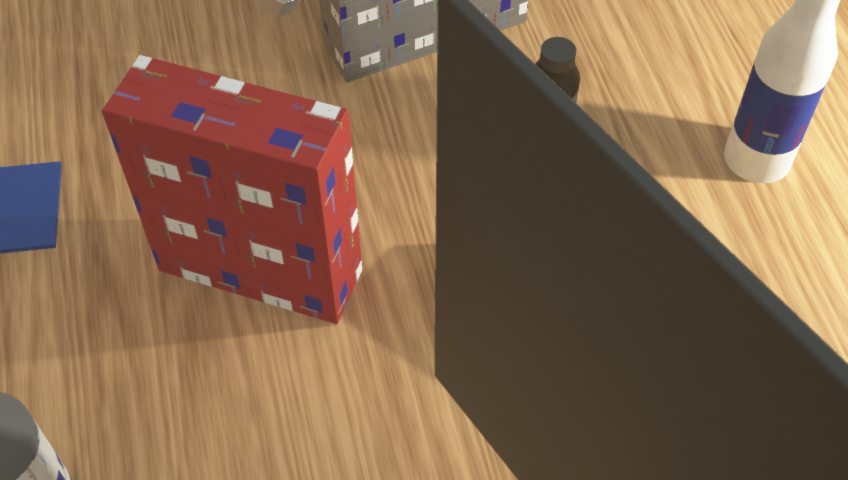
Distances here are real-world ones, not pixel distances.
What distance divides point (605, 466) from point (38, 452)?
1.253 feet

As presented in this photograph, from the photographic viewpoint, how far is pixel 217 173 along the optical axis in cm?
79.1

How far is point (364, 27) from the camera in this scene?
101.7 centimetres

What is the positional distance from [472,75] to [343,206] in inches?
13.04

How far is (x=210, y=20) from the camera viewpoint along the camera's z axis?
3.653 ft

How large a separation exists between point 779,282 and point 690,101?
0.207 m

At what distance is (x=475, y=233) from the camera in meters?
0.606

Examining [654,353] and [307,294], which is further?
[307,294]

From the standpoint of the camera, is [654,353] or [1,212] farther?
[1,212]

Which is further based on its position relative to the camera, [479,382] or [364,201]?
[364,201]

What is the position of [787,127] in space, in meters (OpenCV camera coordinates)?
(0.303, -0.094, 0.932)

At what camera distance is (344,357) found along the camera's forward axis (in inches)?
35.24

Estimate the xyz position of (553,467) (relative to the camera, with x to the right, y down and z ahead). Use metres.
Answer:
(0.079, 0.139, 0.685)

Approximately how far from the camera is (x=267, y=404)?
0.872 metres

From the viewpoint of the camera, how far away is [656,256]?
0.455 m

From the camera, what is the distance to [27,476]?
29.18 inches

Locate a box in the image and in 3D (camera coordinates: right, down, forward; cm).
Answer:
[240,185], at (-13.0, -3.9, 79.3)

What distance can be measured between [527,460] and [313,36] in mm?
540
